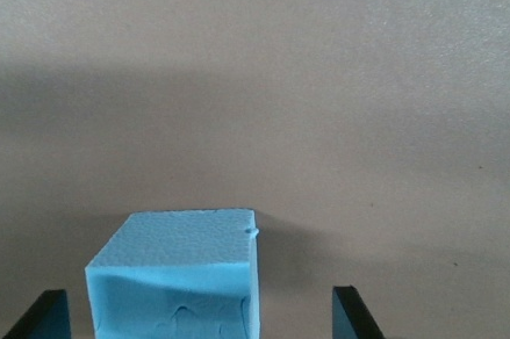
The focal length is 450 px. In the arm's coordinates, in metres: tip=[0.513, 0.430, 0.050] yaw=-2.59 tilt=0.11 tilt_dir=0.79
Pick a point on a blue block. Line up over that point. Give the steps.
Blue block: at (173, 323)
Where the gripper would land: (202, 301)
Offset right in the image ≈ -0.006 m
Offset up in the image ≈ 0.001 m
Image right, in the arm's axes = (cos(yaw), sin(yaw)) = (cos(-2.59), sin(-2.59)) = (-0.852, -0.524)
Image up, in the arm's axes = (-sin(yaw), cos(yaw)) = (0.524, -0.852)
Move = offset right × image right + offset up × image up = -0.006 × (-0.852, -0.524) + 0.001 × (0.524, -0.852) = (0.006, 0.002) m
New position = tip + move = (0.513, 0.430) + (0.006, 0.002) = (0.519, 0.432) m
Distance to move = √(0.006² + 0.002²) = 0.006 m
Lined up before moving (within 0.02 m)? 0.006 < 0.02, so yes
